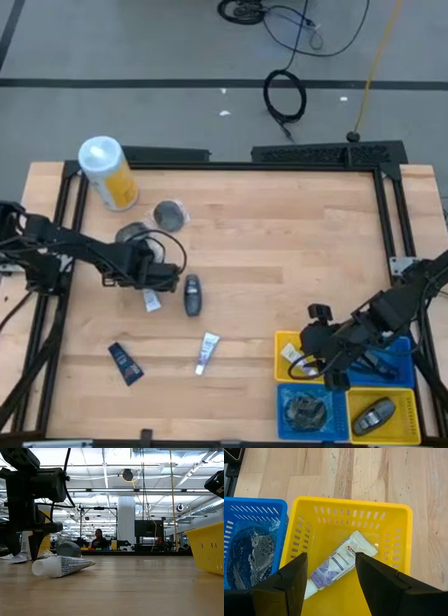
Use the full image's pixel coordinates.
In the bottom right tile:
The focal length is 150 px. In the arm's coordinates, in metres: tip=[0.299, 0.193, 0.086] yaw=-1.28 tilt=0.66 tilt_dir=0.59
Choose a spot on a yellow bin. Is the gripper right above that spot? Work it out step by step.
Yellow bin: at (400, 541)
Spot straight below the gripper: (338, 563)
Offset right in the image ≈ 0.060 m
Offset up in the image ≈ 0.018 m
Image right, in the arm's axes = (cos(yaw), sin(yaw)) = (cos(-1.28), sin(-1.28)) = (0.287, -0.958)
Image up, in the arm's axes = (-sin(yaw), cos(yaw)) = (0.958, 0.287)
Move = offset right · image right + offset up · image up = 0.060 · (0.287, -0.958) + 0.018 · (0.958, 0.287) = (0.034, -0.052) m
Target = tip + move = (0.299, 0.193) + (0.034, -0.052) = (0.333, 0.141) m
Length of the move = √(0.034² + (-0.052)²) = 0.062 m
Lined up (within 0.02 m)? 0.062 ≥ 0.02, so no
